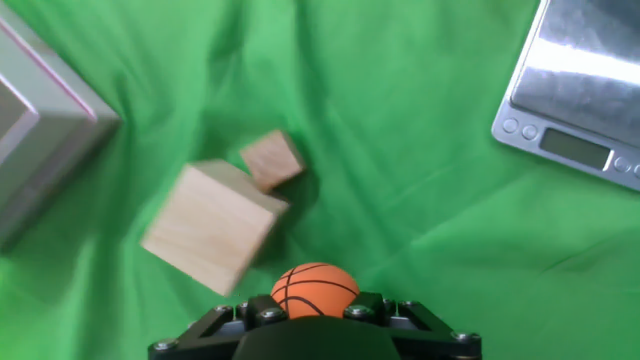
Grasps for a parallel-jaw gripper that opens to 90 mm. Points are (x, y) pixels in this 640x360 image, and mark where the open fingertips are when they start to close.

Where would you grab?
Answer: [[164, 192], [285, 252]]

